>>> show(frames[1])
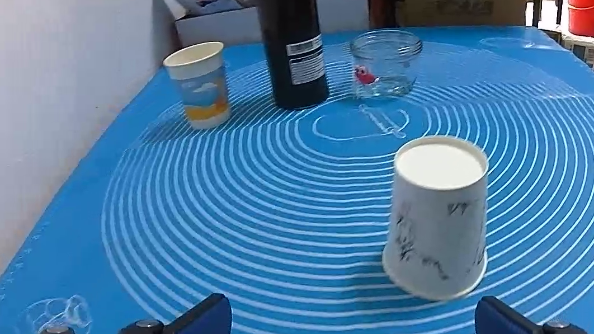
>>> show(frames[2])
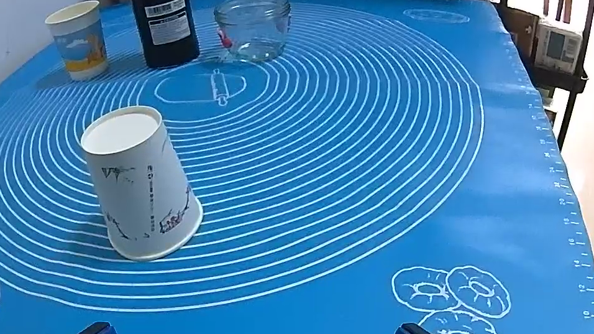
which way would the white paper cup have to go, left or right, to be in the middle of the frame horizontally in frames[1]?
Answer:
left
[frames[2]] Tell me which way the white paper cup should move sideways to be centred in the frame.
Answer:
right
